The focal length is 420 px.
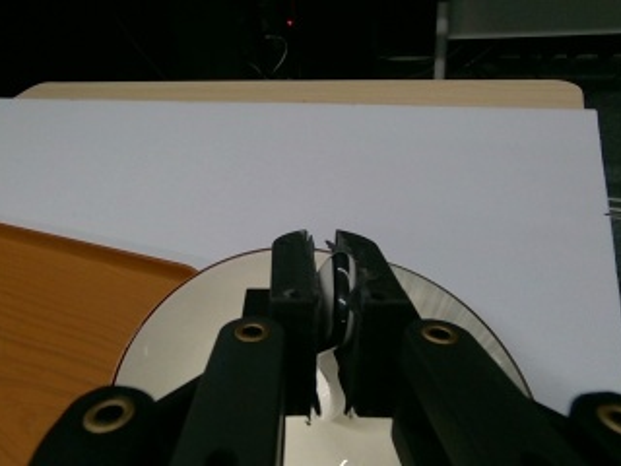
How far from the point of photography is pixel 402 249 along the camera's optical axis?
0.892 ft

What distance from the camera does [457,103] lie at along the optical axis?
16.71 inches

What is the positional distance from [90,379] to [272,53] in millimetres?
1725

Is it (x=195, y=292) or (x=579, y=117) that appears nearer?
(x=195, y=292)

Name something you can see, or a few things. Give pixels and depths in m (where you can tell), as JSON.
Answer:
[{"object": "cup", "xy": [338, 292]}, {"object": "saucer", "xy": [189, 321], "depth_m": 0.177}]

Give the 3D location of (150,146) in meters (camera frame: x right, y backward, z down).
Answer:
(-0.166, -0.425, -0.089)

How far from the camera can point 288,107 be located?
0.434 m

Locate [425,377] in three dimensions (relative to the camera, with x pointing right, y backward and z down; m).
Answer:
(0.017, -0.063, 0.021)

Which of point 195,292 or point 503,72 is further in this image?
point 503,72

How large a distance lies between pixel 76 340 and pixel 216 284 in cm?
13.4

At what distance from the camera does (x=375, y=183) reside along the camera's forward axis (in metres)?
0.325

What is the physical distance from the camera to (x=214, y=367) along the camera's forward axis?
6.1 centimetres

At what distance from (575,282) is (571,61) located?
6.680 ft

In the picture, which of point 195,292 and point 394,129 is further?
point 394,129

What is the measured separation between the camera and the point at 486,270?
10.02 inches

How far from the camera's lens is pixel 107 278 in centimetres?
28.9

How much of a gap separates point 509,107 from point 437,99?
6.7 centimetres

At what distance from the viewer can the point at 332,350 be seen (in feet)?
0.296
